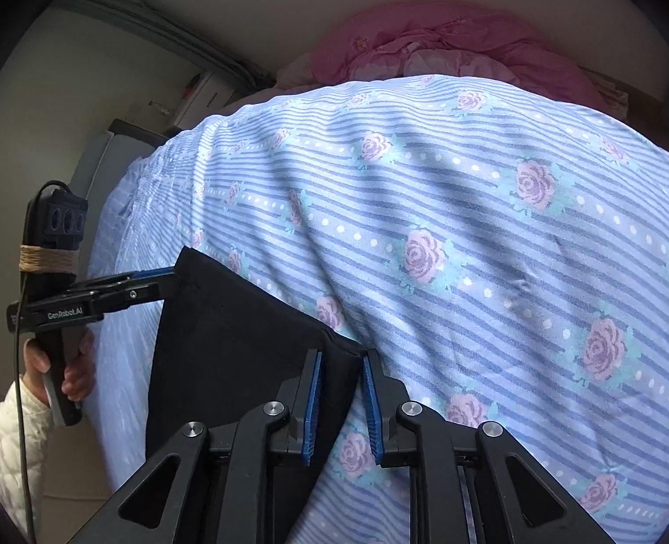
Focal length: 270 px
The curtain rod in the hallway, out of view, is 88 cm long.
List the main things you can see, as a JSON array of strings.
["black cloth", "blue striped floral bedding", "pink bedding", "black gripper jaws with blue pads", "handheld gripper device", "person's hand", "white sleeve", "black cable"]

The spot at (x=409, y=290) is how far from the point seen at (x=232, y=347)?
My estimate is 11.3cm.

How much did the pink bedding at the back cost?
I can't tell what the pink bedding cost from this photo.

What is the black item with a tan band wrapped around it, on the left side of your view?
It is a handheld gripper device, held by a person.

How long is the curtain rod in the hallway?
The curtain rod in the hallway is 88 cm long.

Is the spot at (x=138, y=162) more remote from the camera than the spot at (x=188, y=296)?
yes

